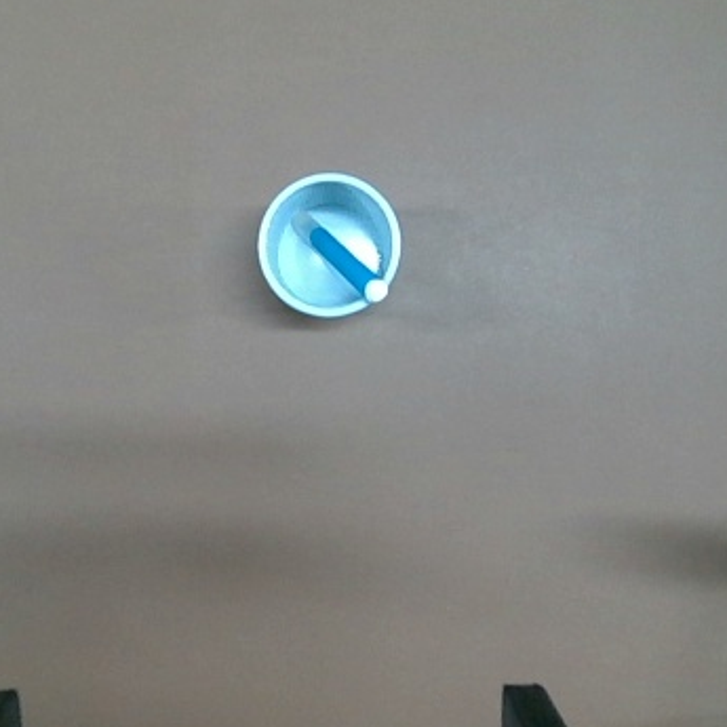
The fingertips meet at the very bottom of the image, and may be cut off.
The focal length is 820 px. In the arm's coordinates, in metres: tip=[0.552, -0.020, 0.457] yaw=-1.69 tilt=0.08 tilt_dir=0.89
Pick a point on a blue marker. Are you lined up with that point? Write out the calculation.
Blue marker: pixel (357, 272)
Where the gripper would land: (338, 441)
Error right in the picture ≈ 0.016 m
Error up in the picture ≈ 0.119 m
Picture right, in the arm's axes = (cos(yaw), sin(yaw)) = (cos(-1.69), sin(-1.69)) = (-0.119, -0.993)
Picture up, in the arm's axes = (-sin(yaw), cos(yaw)) = (0.993, -0.119)
Move = error right × picture right + error up × picture up = 0.016 × (-0.119, -0.993) + 0.119 × (0.993, -0.119) = (0.116, -0.030) m
Target = tip + move = (0.552, -0.020) + (0.116, -0.030) = (0.668, -0.050) m
Distance to move = √(0.116² + (-0.030)²) = 0.120 m
Lined up (within 0.02 m)? 0.120 ≥ 0.02, so no
